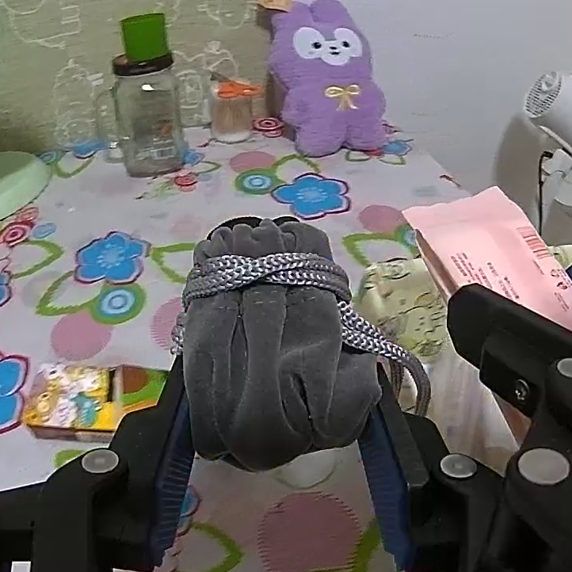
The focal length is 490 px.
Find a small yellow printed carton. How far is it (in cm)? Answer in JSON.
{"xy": [91, 400], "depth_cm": 28.1}
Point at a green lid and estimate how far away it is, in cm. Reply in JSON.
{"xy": [144, 39], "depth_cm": 47.9}
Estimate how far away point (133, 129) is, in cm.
52.3
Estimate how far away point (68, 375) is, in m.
0.297
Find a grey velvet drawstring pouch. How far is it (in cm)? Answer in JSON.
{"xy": [269, 365], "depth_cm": 9.6}
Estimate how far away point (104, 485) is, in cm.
7.0
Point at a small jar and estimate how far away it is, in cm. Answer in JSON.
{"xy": [230, 108], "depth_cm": 59.6}
